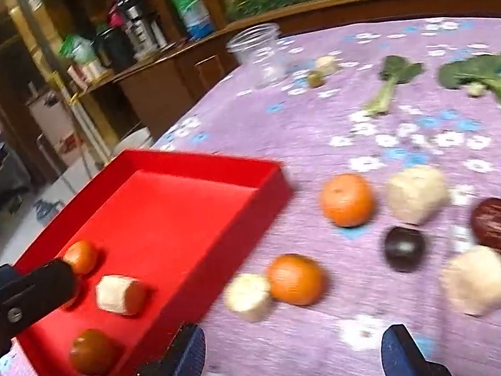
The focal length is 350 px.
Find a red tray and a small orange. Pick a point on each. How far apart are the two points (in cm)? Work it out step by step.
Red tray: pixel (174, 221), depth ≈ 30.6 cm
Small orange: pixel (298, 280), depth ≈ 19.0 cm
Difference across the image ≈ 11.6 cm
Depth difference = 30.6 − 19.0 = 11.6 cm
Distance = √(difference across the image² + depth difference²) = √(11.6² + 11.6²) = 16.4 cm
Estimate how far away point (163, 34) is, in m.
1.49
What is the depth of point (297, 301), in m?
0.20
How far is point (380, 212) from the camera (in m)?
0.24
